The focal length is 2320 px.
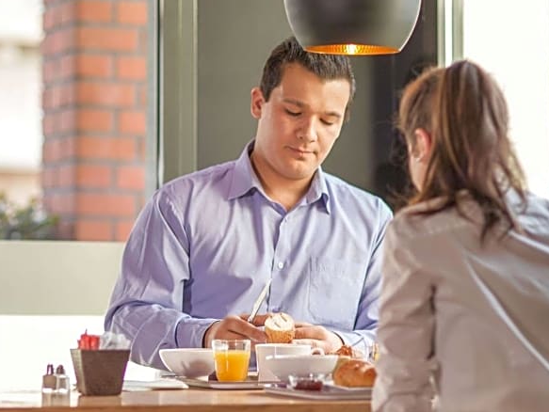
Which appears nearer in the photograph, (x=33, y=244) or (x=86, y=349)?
(x=86, y=349)

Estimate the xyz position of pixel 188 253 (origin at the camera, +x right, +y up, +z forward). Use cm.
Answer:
(-20, -11, 550)

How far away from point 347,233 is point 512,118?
174 centimetres

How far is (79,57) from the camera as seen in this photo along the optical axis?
7425 mm

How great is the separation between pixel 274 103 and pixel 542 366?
2.24 meters

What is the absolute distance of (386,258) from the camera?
3491 millimetres

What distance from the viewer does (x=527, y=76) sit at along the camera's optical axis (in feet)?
23.6

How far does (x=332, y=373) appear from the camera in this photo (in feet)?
13.9

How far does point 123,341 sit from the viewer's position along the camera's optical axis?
401 centimetres

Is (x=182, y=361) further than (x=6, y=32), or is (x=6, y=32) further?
(x=6, y=32)

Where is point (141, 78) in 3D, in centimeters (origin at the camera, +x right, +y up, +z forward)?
(-43, 41, 753)

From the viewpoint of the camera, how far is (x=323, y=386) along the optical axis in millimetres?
4114

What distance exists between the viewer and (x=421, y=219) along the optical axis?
3418 mm

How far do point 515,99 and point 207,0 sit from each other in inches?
42.0

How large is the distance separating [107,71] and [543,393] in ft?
14.2

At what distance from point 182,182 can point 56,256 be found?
1.74 meters

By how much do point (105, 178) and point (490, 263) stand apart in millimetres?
4210

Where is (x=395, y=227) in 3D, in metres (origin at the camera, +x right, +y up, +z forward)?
(0.18, -0.03, 3.45)

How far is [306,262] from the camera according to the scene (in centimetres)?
552

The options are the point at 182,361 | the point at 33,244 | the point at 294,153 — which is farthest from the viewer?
the point at 33,244

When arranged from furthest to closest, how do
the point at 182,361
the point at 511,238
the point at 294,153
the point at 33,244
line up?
the point at 33,244 → the point at 294,153 → the point at 182,361 → the point at 511,238

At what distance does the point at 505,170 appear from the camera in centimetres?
352

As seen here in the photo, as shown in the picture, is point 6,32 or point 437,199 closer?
point 437,199
